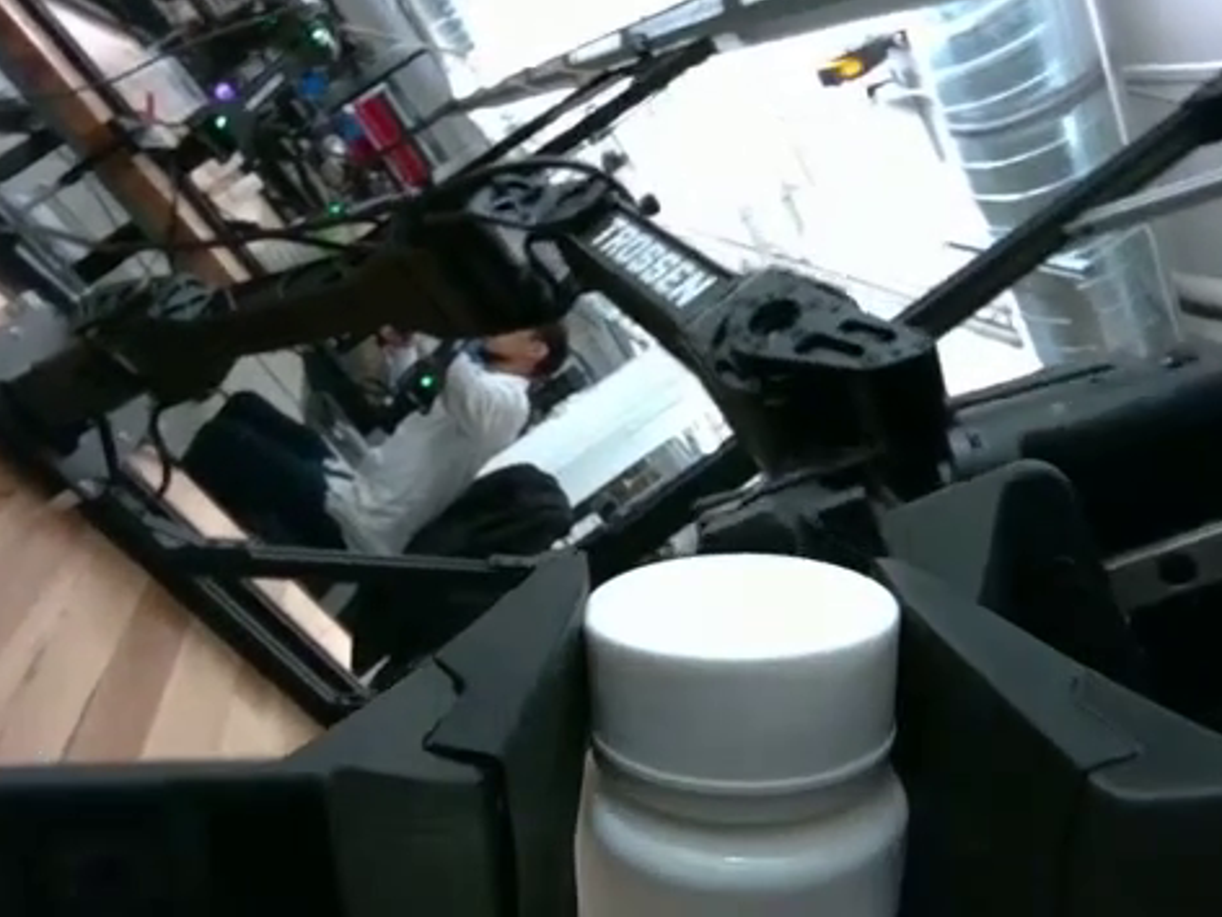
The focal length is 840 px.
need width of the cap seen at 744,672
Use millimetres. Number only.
32
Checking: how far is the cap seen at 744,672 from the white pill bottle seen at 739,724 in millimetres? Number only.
5
